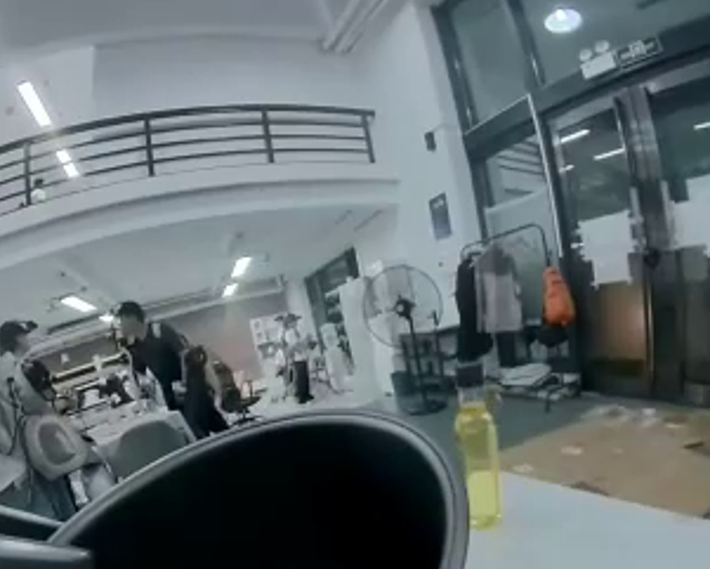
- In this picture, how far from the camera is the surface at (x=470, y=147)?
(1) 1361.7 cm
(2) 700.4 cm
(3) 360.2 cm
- (3)
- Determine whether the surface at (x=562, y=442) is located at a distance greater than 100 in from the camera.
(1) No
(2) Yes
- (1)
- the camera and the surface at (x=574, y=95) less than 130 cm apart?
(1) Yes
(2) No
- (2)
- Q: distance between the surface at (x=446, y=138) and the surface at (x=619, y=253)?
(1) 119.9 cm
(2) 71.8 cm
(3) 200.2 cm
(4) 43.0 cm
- (3)
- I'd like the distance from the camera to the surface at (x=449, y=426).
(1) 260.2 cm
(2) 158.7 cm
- (1)
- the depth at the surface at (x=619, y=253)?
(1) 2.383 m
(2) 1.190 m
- (1)
